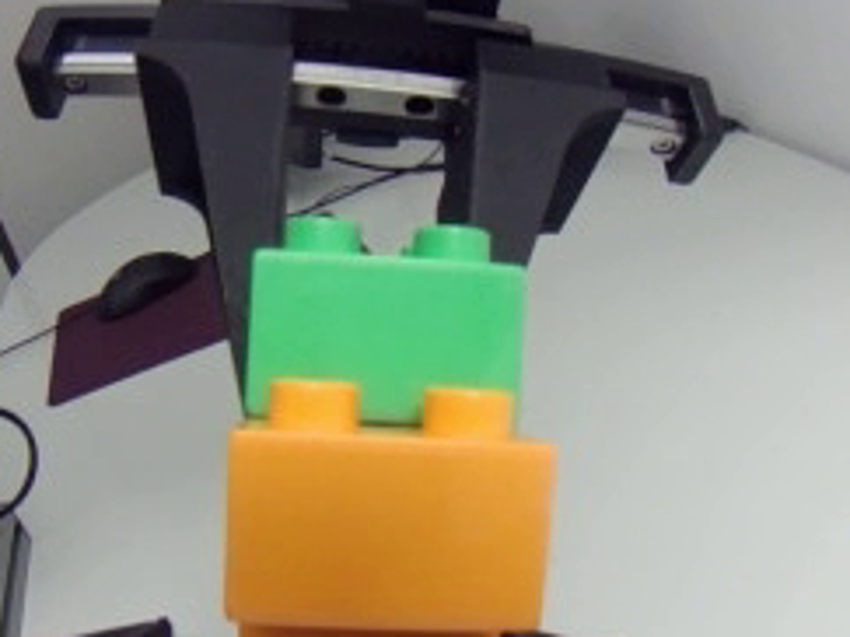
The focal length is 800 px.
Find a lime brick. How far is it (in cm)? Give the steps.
Position in the image: (379, 320)
Endpoints: (248, 314), (521, 329)
Span in the image = sqrt((521 - 248)^2 + (329 - 314)^2) = 273 px
Real span ≈ 3.3 cm
Distance = focal length * real span / span in the image = 800 * 3.3 / 273 = 9.7 cm
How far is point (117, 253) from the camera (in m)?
1.05
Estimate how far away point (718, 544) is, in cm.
38.4
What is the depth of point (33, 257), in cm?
117.0
